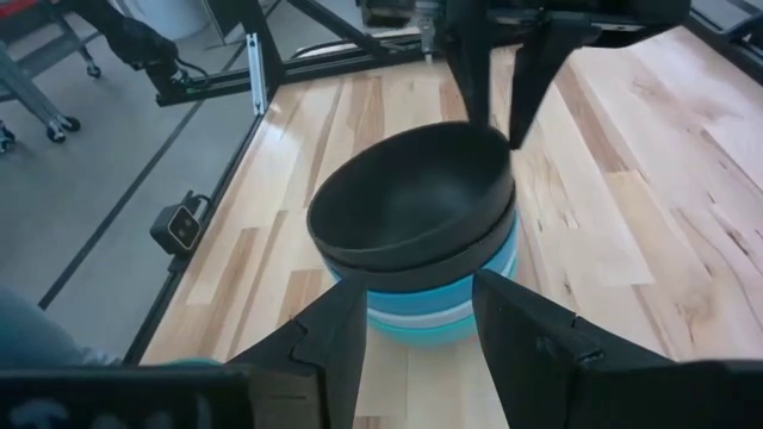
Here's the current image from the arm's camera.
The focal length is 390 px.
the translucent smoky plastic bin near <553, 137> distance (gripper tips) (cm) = not visible
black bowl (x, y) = <410, 190>
